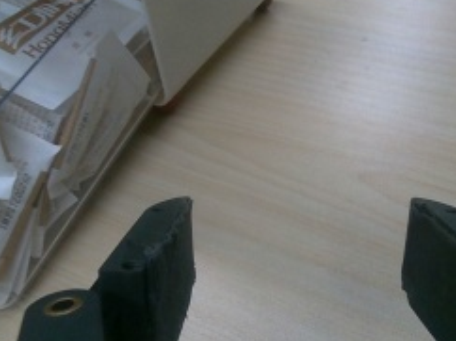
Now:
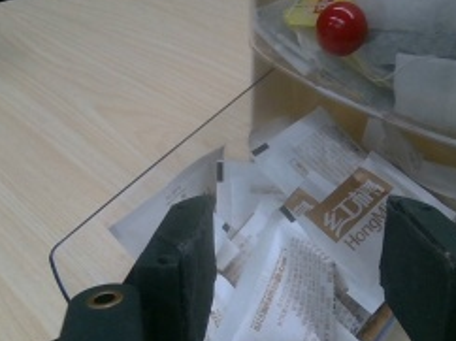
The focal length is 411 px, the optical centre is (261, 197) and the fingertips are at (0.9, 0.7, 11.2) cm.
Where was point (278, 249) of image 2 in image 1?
out of view
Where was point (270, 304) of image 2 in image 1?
out of view
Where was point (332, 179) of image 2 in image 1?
[23, 5]
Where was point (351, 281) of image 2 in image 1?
[31, 86]
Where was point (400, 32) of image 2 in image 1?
out of view
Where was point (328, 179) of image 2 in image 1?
[18, 6]
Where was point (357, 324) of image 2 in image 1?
[46, 129]
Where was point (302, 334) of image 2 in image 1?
out of view
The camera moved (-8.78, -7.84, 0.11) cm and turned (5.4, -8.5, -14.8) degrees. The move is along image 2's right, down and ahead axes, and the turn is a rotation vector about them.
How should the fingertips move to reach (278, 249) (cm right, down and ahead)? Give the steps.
In image 1: out of view, so can't triangulate
Estimated depth: about 16.9 cm
Right of the camera = (x - centre x) * depth / focal length = (278 - 261) * 16.9 / 411 = 0.7 cm
Down from the camera = (y - centre y) * depth / focal length = (249 - 197) * 16.9 / 411 = 2.1 cm
From the fingertips = (right, down, depth) - fingertips = (0.7, 2.1, 16.9) - (0.9, 0.7, 11.2) = (-0.2, 1.4, 5.7) cm
If I closed now, would that point be between the fingertips? no
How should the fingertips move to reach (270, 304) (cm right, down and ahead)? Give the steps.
In image 1: out of view, so can't triangulate
Estimated depth: about 15.8 cm
Right of the camera = (x - centre x) * depth / focal length = (270 - 261) * 15.8 / 411 = 0.3 cm
Down from the camera = (y - centre y) * depth / focal length = (304 - 197) * 15.8 / 411 = 4.1 cm
From the fingertips = (right, down, depth) - fingertips = (0.3, 4.1, 15.8) - (0.9, 0.7, 11.2) = (-0.6, 3.4, 4.6) cm
If I closed now, would that point be between the fingertips? no
